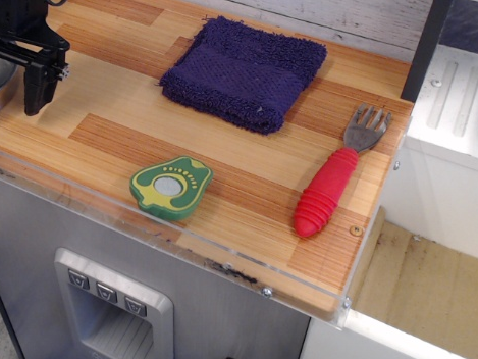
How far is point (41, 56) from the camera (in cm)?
44.9
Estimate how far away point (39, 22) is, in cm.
46.3
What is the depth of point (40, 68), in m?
0.444
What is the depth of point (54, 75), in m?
0.455
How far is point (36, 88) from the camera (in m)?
0.455
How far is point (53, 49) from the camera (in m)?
0.440
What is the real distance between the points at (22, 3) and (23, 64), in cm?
4.7
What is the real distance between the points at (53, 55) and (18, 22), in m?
0.034
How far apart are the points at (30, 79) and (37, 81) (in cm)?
0.6
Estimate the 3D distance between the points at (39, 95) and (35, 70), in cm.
2.1
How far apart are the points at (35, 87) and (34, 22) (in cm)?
4.9
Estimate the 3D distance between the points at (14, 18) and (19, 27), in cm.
1.0
